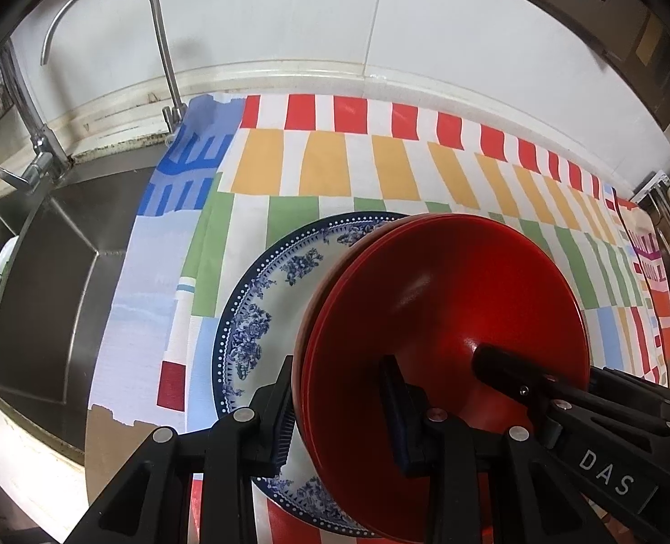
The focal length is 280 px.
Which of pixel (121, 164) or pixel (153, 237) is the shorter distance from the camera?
Pixel (153, 237) is closest.
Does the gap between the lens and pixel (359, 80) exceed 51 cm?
no
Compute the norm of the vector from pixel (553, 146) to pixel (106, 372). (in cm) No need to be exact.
65 cm or so.
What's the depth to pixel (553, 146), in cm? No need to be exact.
Looks like 33 cm.
